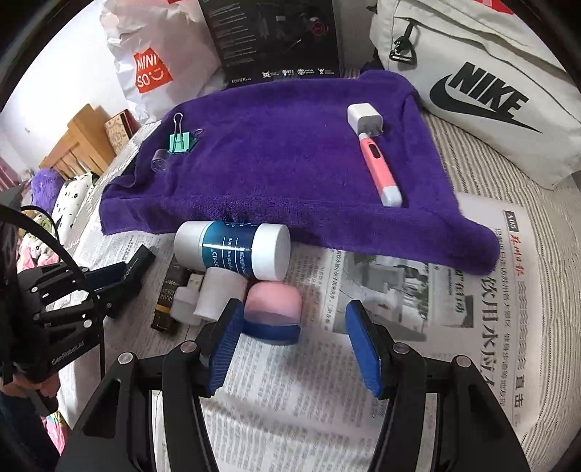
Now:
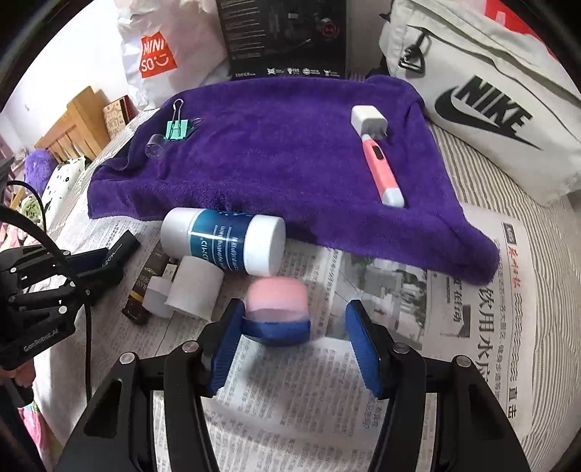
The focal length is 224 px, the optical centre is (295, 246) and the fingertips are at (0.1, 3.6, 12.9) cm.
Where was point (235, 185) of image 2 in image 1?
[239, 196]
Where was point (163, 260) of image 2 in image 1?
[182, 271]
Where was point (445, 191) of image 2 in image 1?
[441, 185]
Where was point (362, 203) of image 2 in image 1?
[361, 204]
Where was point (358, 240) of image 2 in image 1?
[358, 240]
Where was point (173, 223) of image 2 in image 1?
[185, 236]
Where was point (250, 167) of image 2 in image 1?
[252, 175]
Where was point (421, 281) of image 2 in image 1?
[422, 274]
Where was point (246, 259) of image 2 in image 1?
[254, 266]
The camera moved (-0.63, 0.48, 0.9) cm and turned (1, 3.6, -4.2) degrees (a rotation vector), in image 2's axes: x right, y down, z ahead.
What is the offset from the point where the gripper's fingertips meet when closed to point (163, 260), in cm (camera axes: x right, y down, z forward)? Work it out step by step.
In image 1: (182, 271)
Lens distortion: too large to triangulate
Estimated depth ≈ 13.9 cm
Right of the camera ≈ -9.3 cm
Down from the camera ≈ 1.0 cm
Offset = (right, down, depth) − fingertips = (-9.3, 1.0, 13.9) − (0.1, 3.6, 12.9) = (-9.4, -2.6, 1.0) cm
Would the fingertips close on that exact spot? no
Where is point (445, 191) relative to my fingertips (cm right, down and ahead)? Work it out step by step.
In image 1: (441, 185)
Lens distortion: too large to triangulate
Estimated depth ≈ 11.7 cm
Right of the camera ≈ 9.6 cm
Down from the camera ≈ -3.6 cm
Offset = (right, down, depth) − fingertips = (9.6, -3.6, 11.7) − (0.1, 3.6, 12.9) = (9.5, -7.2, -1.2) cm
Would the fingertips close on that exact spot? no
